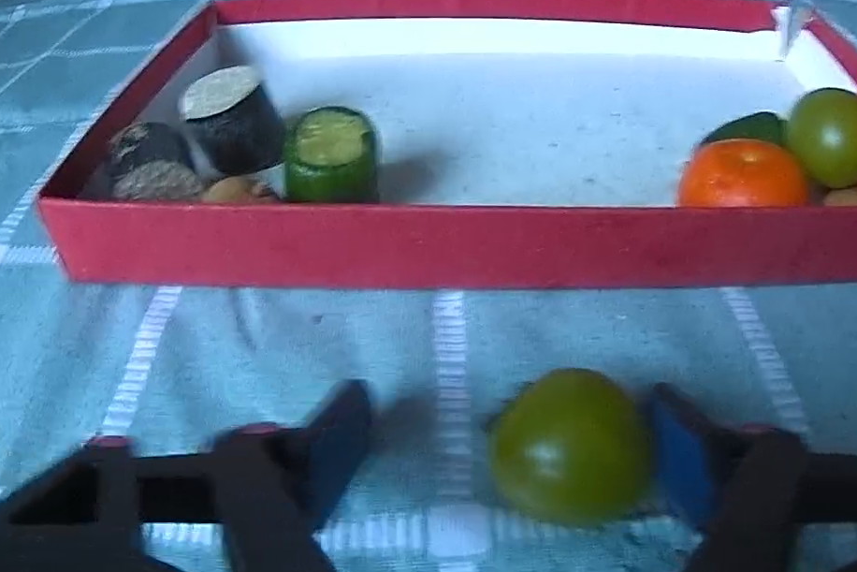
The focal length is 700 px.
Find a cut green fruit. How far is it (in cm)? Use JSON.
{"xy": [330, 147], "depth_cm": 21.1}
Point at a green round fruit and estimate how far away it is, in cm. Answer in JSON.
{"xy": [569, 451], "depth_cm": 13.2}
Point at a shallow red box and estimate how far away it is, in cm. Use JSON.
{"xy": [647, 244], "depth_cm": 19.3}
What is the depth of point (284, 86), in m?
0.312
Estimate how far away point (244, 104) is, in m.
0.233
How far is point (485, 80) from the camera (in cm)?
31.7
